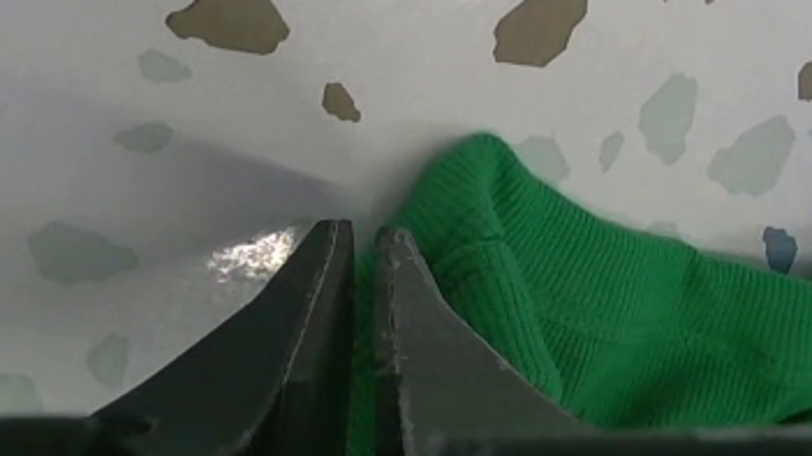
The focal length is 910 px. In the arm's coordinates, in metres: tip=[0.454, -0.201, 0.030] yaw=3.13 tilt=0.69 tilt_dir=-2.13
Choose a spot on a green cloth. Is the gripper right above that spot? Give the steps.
Green cloth: pixel (699, 322)
Where the gripper would land: (334, 213)
Error right in the picture ≈ 0.083 m
Error up in the picture ≈ -0.038 m
Picture right, in the arm's axes = (cos(yaw), sin(yaw)) = (cos(3.13), sin(3.13)) = (-1.000, 0.012)
Picture up, in the arm's axes = (-sin(yaw), cos(yaw)) = (-0.012, -1.000)
Move = error right · picture right + error up · picture up = 0.083 · (-1.000, 0.012) + (-0.038) · (-0.012, -1.000) = (-0.083, 0.039) m
New position = tip + move = (0.454, -0.201) + (-0.083, 0.039) = (0.371, -0.162) m
Length of the move = √((-0.083)² + 0.039²) = 0.092 m
Lined up (within 0.02 m)? 0.092 ≥ 0.02, so no
